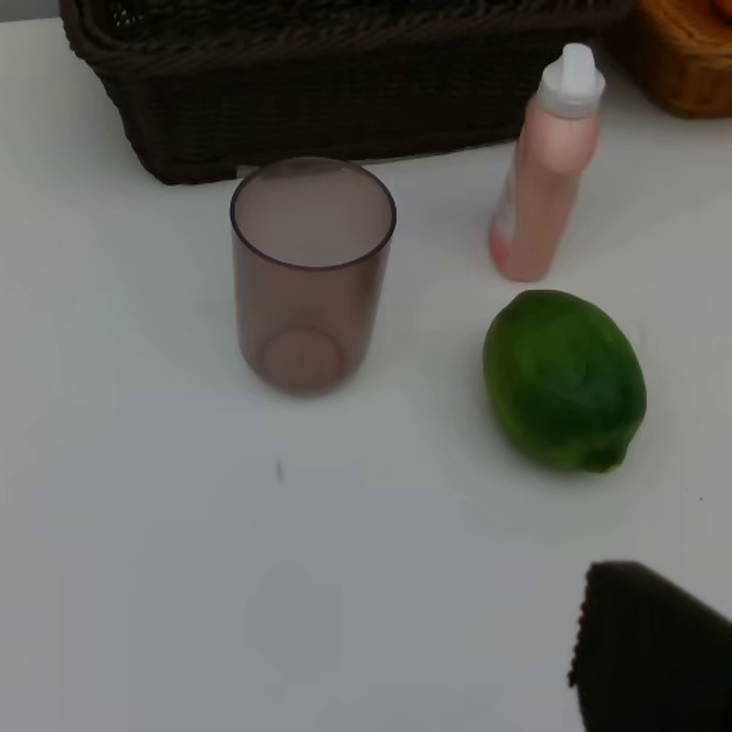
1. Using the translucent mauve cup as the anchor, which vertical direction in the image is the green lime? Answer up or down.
down
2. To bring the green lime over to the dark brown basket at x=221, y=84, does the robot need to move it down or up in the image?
up
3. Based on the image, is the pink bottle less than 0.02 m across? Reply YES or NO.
NO
